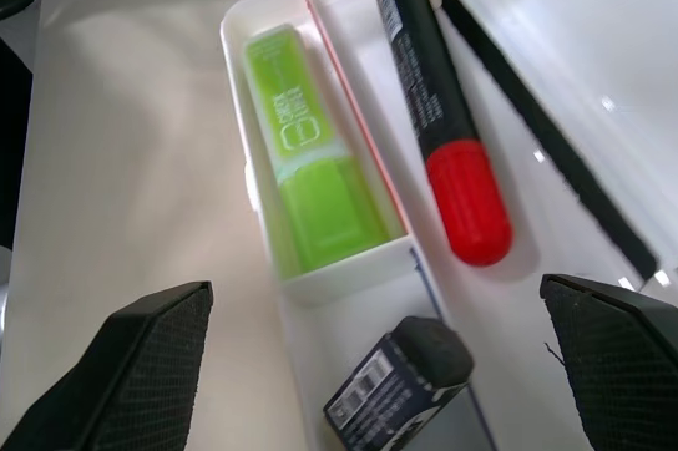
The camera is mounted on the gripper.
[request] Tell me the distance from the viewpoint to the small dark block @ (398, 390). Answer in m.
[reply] around 0.09 m
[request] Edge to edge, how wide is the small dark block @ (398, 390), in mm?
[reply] around 17 mm
